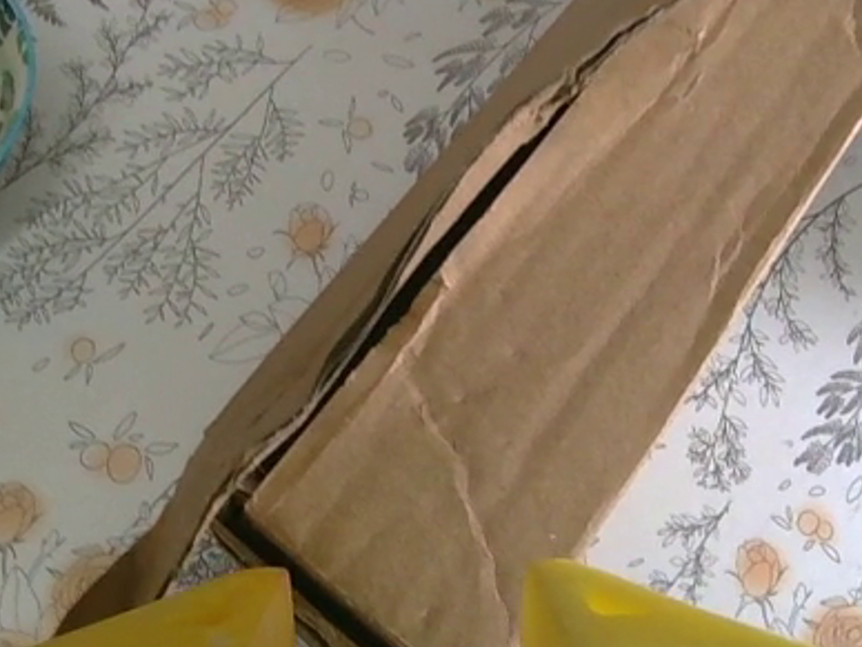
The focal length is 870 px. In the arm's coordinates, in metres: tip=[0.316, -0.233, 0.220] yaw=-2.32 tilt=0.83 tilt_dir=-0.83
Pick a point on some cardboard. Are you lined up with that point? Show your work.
Cardboard: at (438, 434)
Going straight down, the gripper lands at: (387, 614)
Error right in the picture ≈ 0.008 m
Error up in the picture ≈ 0.027 m
Picture right, in the arm's axes = (cos(yaw), sin(yaw)) = (cos(-2.32), sin(-2.32)) = (-0.681, -0.732)
Picture up, in the arm's axes = (-sin(yaw), cos(yaw)) = (0.732, -0.681)
Move = error right × picture right + error up × picture up = 0.008 × (-0.681, -0.732) + 0.027 × (0.732, -0.681) = (0.014, -0.024) m
Goal = tip + move = (0.316, -0.233) + (0.014, -0.024) = (0.330, -0.257) m
Length of the move = √(0.014² + (-0.024)²) = 0.028 m
Lined up (within 0.02 m)? 0.028 ≥ 0.02, so no
